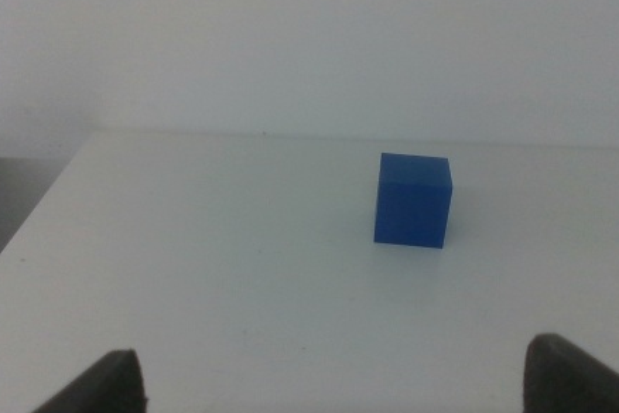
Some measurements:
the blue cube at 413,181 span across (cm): 5.0
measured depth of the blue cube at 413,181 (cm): 44.1
